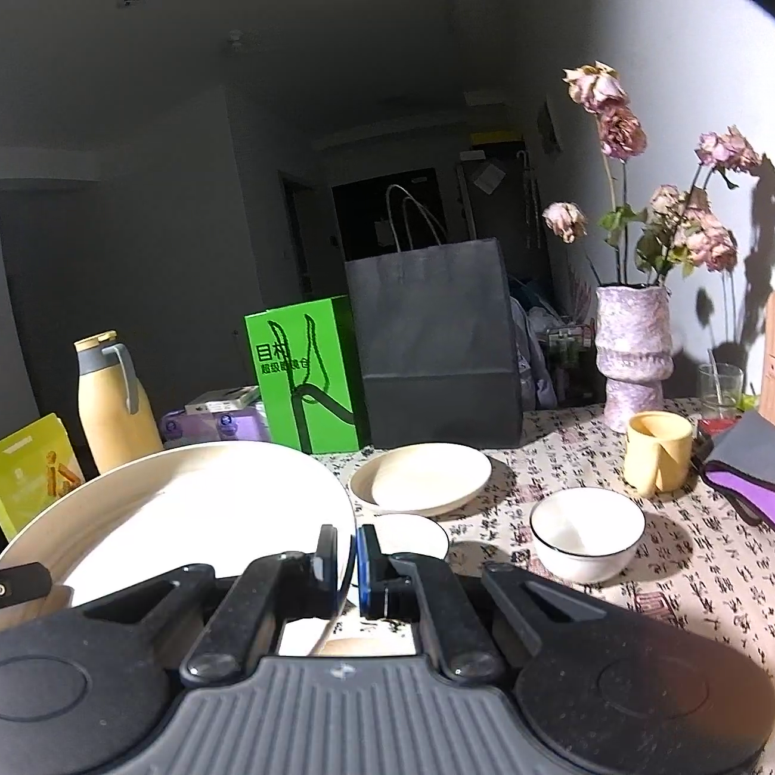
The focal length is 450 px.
To get to the black paper bag near (431, 310) in this view, which way must the mottled vase slide, left or right? Answer: left
If the green paper bag near (301, 346) stays put, which way does the mottled vase go to reach it, right or left? Answer: left
Does the green paper bag near (301, 346) come in narrower than 5 inches? Answer yes or no. Answer: no
